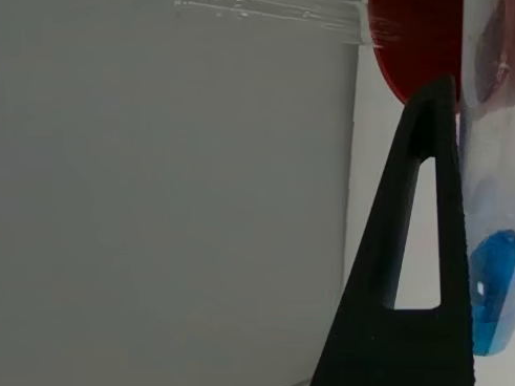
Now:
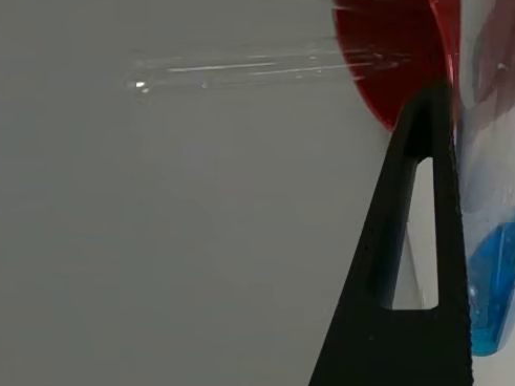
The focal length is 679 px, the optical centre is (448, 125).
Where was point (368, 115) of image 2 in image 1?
[343, 99]
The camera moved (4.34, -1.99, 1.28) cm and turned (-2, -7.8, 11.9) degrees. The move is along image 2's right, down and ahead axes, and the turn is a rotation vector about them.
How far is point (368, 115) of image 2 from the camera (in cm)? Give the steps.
Match in image 1: (343, 99)
Lens distortion: small
With the camera's turn undone = (343, 99) rotated by (2, 7.8, -11.9) degrees = (430, 88)
Parallax in x = 430 − 368 = 62 px
Pixels from centre = 430 − 448 = -18 px
Depth = (focal length × move right − pixels from centre × move ahead) / parallax = (679 × 4.34 − (-18) × 1.28) / 62 = (2946.86 − (-23.04)) / 62 = 2969.9 / 62 = 47.9 cm
